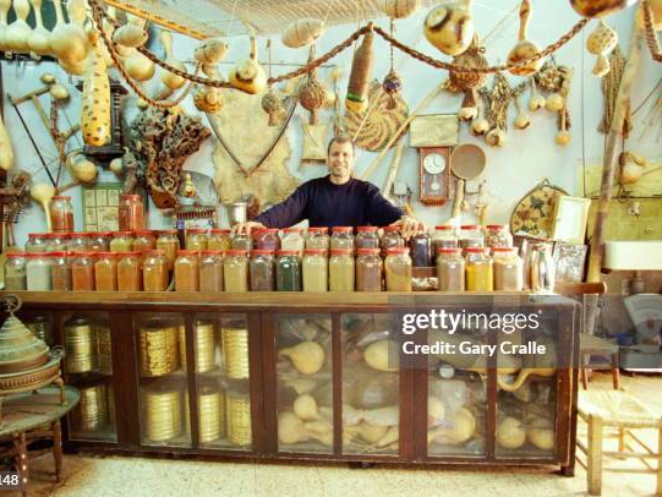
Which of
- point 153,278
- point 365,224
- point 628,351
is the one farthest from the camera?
point 628,351

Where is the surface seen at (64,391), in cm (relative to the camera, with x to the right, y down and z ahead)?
(-122, 65, 200)

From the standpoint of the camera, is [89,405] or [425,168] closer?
[89,405]

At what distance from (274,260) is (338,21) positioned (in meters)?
1.35

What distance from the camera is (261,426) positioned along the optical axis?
6.97 feet

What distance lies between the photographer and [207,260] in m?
2.14

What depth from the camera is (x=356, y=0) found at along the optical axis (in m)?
2.14

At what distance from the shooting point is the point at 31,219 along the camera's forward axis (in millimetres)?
4056

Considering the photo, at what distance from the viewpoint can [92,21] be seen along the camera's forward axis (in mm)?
1862

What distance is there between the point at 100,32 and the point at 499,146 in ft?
10.3

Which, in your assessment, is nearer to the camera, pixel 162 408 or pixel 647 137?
pixel 162 408

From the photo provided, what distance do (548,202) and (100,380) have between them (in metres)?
3.58

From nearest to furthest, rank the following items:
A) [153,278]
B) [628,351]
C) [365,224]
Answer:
[153,278] → [365,224] → [628,351]

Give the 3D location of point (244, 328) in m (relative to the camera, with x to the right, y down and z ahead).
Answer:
(-0.42, 0.39, 2.14)

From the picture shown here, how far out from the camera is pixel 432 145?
379 cm

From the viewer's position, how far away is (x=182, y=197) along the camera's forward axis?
3901 mm

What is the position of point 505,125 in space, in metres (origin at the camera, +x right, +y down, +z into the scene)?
(1.49, -1.04, 3.80)

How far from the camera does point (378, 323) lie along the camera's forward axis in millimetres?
2137

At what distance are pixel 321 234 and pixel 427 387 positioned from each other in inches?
34.6

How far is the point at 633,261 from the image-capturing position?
3391 mm

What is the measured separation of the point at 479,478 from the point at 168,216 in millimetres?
3240

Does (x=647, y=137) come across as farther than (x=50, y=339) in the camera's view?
Yes

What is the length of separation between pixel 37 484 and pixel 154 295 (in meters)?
1.00
